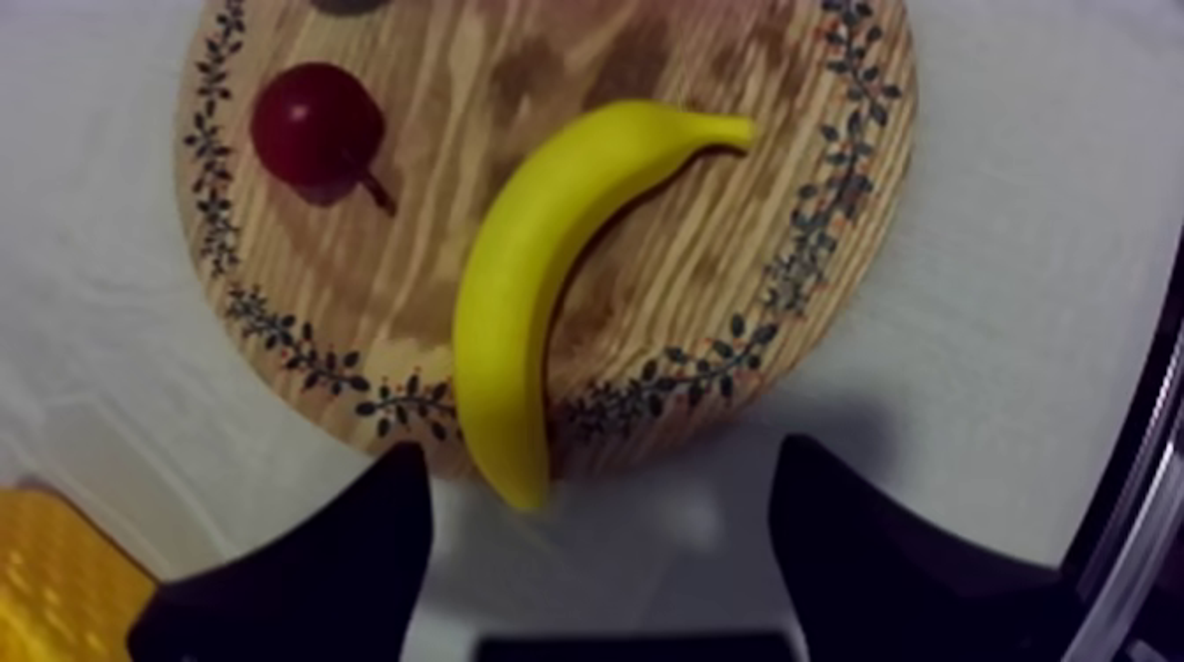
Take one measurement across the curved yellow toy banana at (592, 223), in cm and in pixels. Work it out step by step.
Actual size ≈ 13.6 cm
Edge pixels: (465, 442), (662, 105)
Size in pixels = √((662 - 465)² + (442 - 105)²) = 390 px
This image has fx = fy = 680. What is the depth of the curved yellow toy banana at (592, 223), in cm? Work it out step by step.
Distance = focal length × actual size / size in pixels = 680 × 13.6 / 390 = 23.7 cm
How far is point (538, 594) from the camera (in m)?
0.268
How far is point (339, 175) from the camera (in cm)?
25.4
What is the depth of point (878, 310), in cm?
24.2
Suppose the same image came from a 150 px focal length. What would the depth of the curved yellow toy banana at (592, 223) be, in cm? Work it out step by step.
Distance = focal length × actual size / size in pixels = 150 × 13.6 / 390 = 5.2 cm
